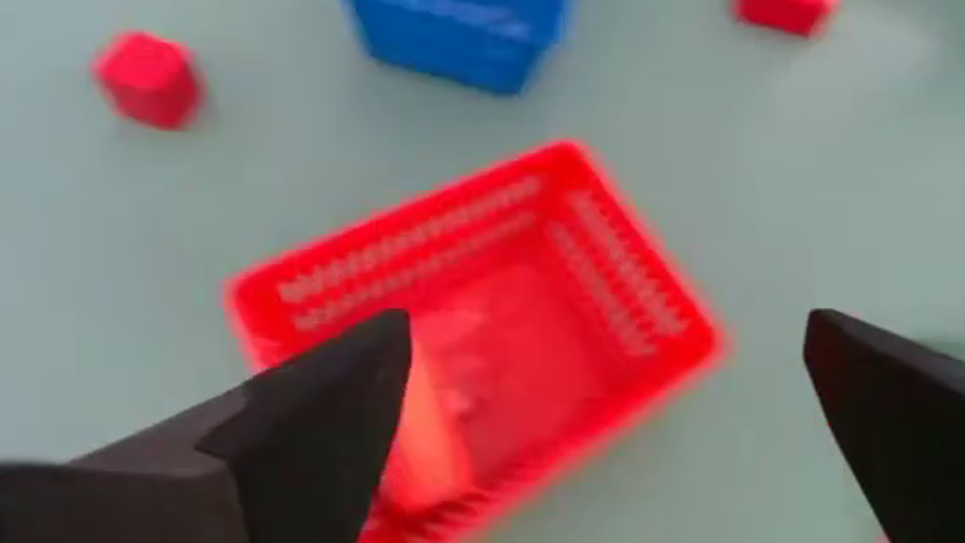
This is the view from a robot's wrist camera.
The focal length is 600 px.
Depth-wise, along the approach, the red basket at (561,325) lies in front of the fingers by 0.15 m.
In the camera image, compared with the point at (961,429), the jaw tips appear higher.
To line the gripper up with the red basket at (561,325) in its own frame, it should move 0.01 m left and 0.08 m down.
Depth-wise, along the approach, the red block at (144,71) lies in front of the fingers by 0.17 m.
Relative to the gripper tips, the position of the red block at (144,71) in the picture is higher.
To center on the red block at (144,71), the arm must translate left.
